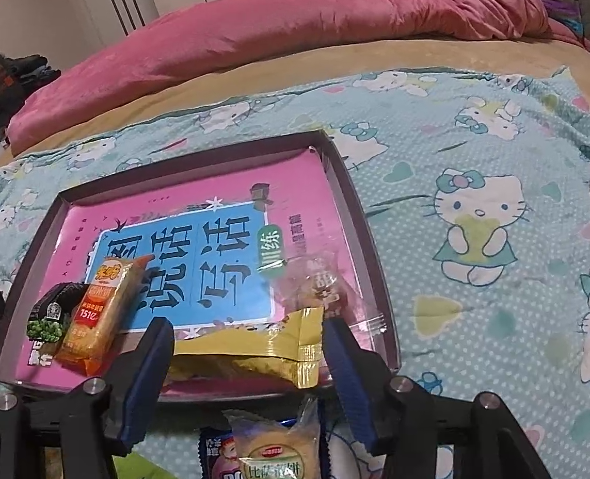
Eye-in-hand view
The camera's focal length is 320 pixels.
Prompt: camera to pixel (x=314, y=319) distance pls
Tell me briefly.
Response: That's 5.8 in.

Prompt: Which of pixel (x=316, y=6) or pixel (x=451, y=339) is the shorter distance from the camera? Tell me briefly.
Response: Pixel (x=451, y=339) is nearer.

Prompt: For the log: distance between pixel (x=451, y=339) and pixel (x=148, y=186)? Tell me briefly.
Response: About 12.1 in, straight-line.

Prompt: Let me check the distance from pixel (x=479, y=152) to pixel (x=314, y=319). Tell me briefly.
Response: Somewhere around 10.0 in.

